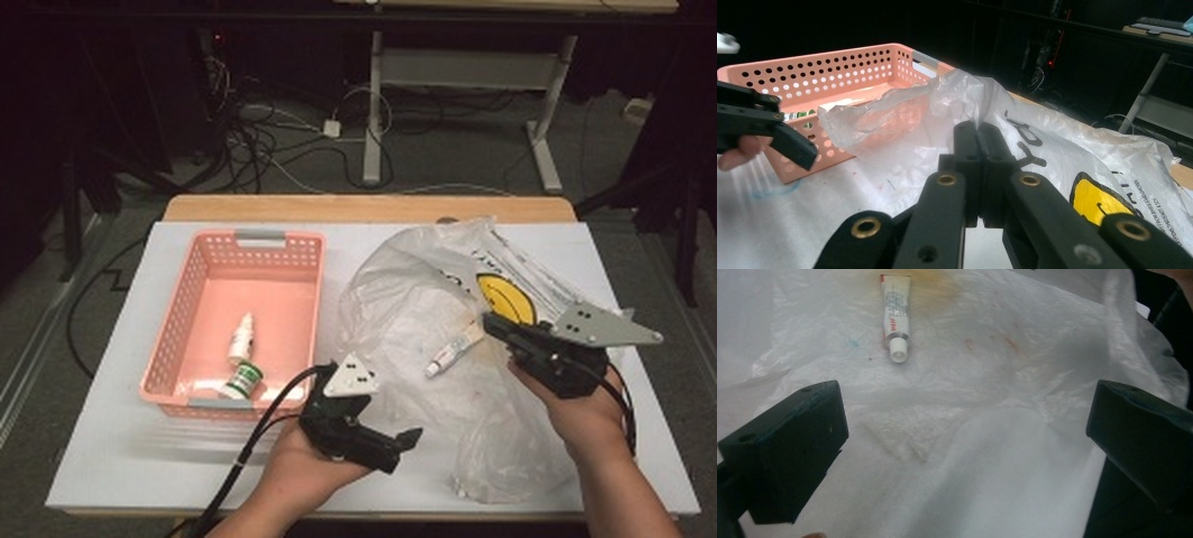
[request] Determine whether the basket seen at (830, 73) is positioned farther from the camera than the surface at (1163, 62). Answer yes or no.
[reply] No
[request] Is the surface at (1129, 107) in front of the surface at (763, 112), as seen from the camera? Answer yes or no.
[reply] No
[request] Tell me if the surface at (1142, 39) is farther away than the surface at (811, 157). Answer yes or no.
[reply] Yes
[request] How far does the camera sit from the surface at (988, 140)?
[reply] 3.6 inches
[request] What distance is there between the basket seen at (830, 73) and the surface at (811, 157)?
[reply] 11.8 inches
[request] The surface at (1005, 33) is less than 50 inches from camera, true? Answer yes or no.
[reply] No
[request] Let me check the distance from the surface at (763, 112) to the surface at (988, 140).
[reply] 7.7 inches
